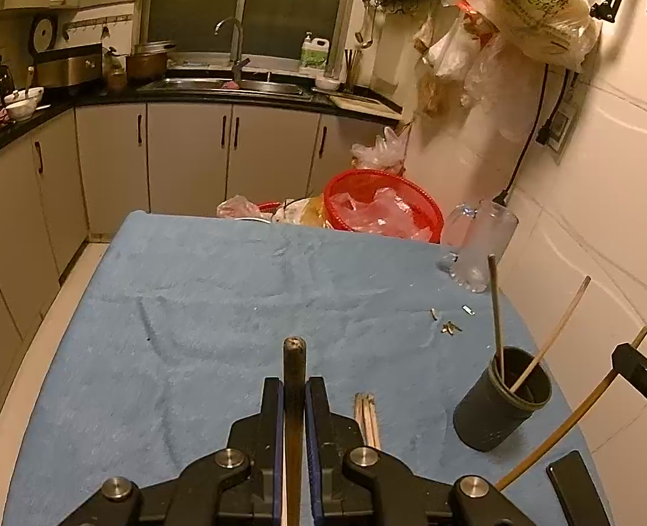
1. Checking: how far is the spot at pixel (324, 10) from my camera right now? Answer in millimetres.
1699
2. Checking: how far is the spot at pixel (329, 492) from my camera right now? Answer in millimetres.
66
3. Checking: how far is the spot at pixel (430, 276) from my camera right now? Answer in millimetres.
621
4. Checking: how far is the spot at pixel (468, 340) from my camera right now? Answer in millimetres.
505
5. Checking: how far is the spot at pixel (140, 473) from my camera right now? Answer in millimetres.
251
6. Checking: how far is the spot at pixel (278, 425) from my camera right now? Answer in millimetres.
91
